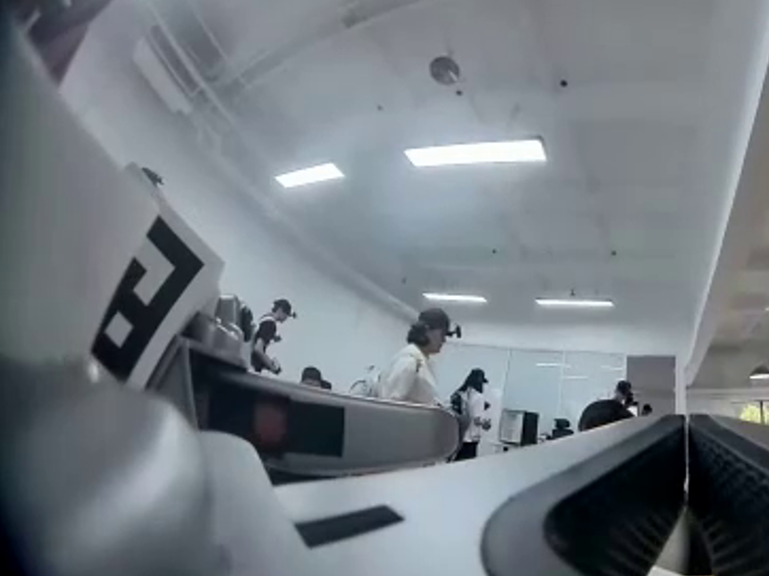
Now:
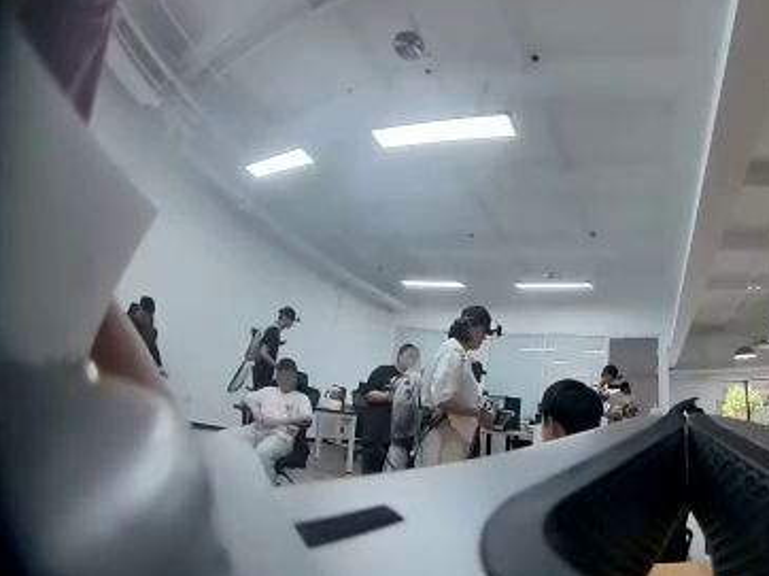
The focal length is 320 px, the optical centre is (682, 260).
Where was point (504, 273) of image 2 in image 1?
[526, 289]
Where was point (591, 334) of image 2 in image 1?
[609, 351]
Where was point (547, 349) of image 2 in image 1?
[564, 365]
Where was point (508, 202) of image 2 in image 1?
[532, 221]
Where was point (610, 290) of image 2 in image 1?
[630, 308]
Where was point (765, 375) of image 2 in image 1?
out of view
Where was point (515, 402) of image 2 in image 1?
[533, 417]
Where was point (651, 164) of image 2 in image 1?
[673, 187]
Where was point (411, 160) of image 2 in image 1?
[440, 178]
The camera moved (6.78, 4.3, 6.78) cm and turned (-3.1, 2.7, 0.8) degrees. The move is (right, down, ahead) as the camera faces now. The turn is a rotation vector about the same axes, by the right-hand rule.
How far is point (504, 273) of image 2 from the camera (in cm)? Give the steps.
In image 1: (526, 289)
Lens distortion: too large to triangulate
Estimated depth ≈ 582.0 cm
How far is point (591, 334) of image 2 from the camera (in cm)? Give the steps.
In image 1: (609, 351)
Lens distortion: small
Corrected for the turn = (609, 351) rotated by (3.1, -2.7, -0.8) degrees = (595, 335)
Shift in x = 595 - 591 = 4 px, too small to triangulate
Estimated depth ≈ 557.9 cm
